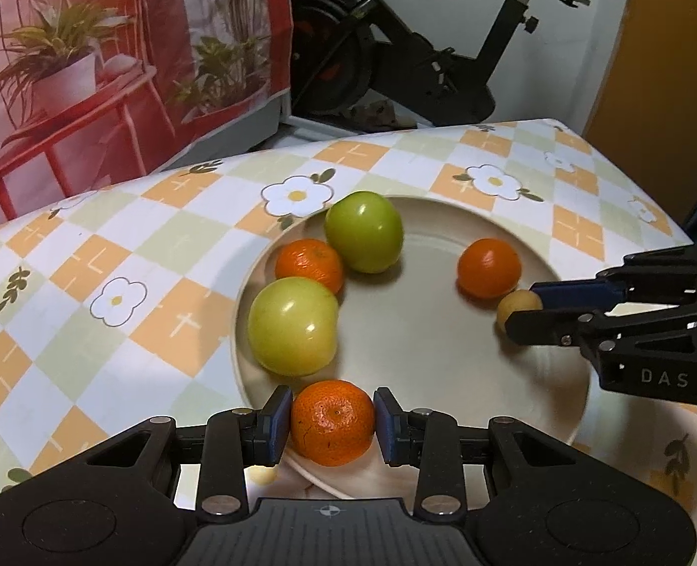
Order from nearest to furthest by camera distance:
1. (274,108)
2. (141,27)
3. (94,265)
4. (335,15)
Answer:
1. (94,265)
2. (141,27)
3. (335,15)
4. (274,108)

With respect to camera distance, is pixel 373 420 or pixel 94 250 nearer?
pixel 373 420

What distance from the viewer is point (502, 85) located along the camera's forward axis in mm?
1134

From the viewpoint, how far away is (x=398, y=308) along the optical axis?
0.220m

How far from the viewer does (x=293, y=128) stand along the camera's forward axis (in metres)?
1.250

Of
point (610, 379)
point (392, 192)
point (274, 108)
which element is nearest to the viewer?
point (610, 379)

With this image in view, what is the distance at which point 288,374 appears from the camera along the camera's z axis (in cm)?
17.1

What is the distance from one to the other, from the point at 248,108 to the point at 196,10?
0.366m

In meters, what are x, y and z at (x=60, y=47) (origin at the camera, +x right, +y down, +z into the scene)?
(-0.505, -0.441, 0.416)

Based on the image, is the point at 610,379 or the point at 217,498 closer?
the point at 217,498

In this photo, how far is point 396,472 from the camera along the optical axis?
15.8 cm

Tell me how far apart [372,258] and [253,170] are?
0.161 m

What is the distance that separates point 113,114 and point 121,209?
20.70 inches

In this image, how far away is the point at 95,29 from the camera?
0.460 metres

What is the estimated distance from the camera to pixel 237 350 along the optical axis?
0.172 metres

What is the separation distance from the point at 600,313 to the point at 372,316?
12.6 centimetres

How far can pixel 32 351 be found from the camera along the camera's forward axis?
0.606 feet

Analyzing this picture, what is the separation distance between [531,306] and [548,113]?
1.281m

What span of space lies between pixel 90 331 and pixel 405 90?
114.9 centimetres

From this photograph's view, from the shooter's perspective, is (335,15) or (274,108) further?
(274,108)

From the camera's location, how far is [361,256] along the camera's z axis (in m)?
0.218

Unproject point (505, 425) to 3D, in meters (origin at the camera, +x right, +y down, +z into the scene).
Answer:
(0.044, 0.039, 0.092)

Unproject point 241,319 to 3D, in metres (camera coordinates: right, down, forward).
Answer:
(-0.054, 0.018, 0.185)
